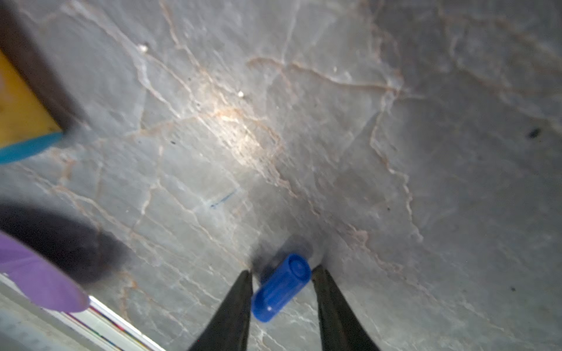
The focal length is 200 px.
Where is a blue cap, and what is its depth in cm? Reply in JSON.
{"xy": [289, 278], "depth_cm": 8.5}
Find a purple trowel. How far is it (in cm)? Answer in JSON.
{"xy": [53, 287], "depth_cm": 10.9}
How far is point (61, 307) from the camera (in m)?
0.119
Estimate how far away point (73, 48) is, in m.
0.066
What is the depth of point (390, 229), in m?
0.079
